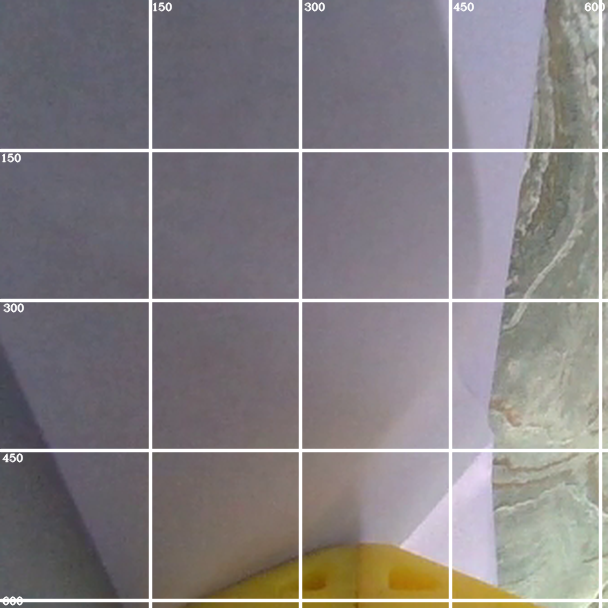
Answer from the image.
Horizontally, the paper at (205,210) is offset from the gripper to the left.
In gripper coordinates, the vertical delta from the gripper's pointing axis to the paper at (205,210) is 2 inches up.
